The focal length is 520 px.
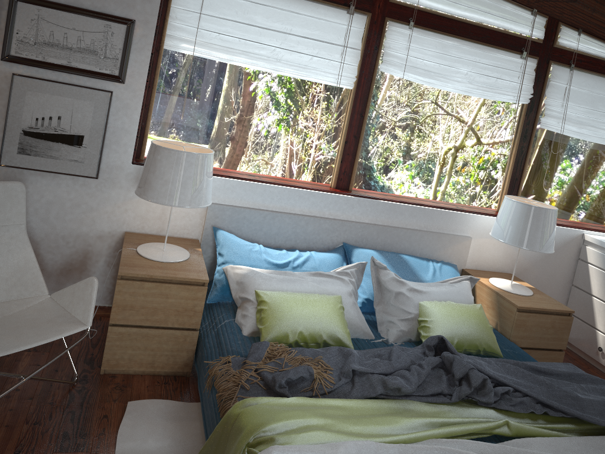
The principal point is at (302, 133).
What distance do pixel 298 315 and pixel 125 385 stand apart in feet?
2.85

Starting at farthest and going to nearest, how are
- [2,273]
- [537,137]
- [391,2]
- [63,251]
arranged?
1. [537,137]
2. [391,2]
3. [63,251]
4. [2,273]

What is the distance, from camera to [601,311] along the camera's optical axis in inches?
146

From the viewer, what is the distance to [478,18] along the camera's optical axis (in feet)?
11.7

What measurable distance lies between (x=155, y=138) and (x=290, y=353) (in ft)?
4.98

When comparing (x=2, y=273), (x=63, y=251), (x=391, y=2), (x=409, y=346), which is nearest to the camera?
(x=2, y=273)

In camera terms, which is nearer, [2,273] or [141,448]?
[141,448]

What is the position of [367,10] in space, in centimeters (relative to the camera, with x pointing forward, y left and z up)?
(339, -43, 80)

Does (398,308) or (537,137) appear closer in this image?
(398,308)

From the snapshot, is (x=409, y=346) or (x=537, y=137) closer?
(x=409, y=346)

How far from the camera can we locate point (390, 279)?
2.95 meters

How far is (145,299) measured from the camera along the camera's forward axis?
8.06 ft

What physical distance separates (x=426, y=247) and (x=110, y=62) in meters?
2.35

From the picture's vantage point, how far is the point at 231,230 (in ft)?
10.3

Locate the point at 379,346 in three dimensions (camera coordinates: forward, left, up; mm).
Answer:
(2671, -396, -1101)

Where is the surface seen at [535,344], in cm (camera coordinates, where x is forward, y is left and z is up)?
(315, -142, -129)

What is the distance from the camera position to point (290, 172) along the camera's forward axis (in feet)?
11.1

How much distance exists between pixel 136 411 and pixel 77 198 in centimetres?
121

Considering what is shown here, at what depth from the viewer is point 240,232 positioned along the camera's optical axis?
10.4 ft

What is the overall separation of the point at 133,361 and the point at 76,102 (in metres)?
1.37

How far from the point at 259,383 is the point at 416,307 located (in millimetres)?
1115

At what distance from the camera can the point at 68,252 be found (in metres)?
2.94

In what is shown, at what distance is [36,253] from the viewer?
2892 millimetres
